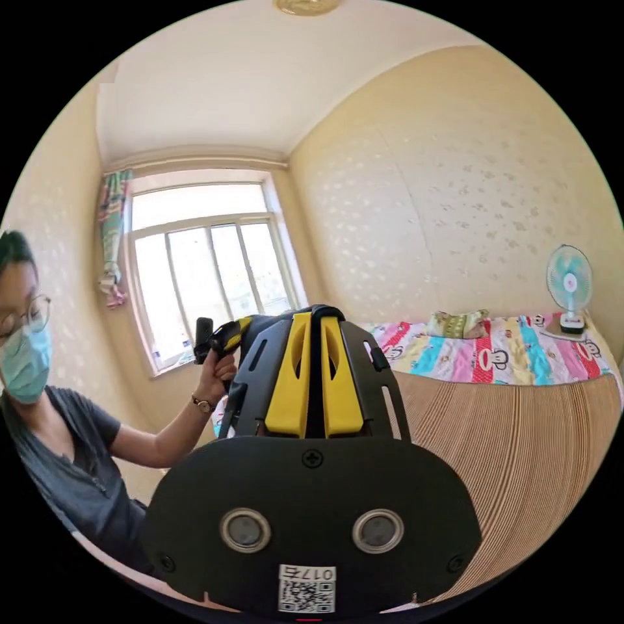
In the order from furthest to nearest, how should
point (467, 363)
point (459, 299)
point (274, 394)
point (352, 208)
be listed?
1. point (352, 208)
2. point (459, 299)
3. point (467, 363)
4. point (274, 394)

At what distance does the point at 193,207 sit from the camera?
1676 mm

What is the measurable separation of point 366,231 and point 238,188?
6.105ft

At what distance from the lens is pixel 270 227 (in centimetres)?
226.4

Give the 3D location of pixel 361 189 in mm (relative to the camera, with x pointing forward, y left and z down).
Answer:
(1507, -487, -1273)

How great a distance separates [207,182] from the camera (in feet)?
5.726

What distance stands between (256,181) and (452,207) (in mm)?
2486

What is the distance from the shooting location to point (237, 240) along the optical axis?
79.05 inches

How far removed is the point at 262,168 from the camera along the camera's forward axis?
77.34 inches

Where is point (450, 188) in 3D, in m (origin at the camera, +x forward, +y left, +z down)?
(0.920, -1.052, -0.981)

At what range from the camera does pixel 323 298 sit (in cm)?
232.1

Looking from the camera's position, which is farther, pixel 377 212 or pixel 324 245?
pixel 324 245

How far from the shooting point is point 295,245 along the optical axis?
217.1cm

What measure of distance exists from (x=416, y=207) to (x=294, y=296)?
5.565 ft

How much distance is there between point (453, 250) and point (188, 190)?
291.2cm

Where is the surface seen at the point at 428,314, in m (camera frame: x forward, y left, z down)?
(1.409, -1.025, -0.025)

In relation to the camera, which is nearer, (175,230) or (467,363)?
(467,363)

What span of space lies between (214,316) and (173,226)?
3.788ft

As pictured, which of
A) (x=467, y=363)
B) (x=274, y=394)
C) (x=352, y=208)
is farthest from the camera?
(x=352, y=208)

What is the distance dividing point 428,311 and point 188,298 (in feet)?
7.539

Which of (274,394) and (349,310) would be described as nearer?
(274,394)

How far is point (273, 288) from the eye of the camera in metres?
2.215

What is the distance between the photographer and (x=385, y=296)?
1.709m
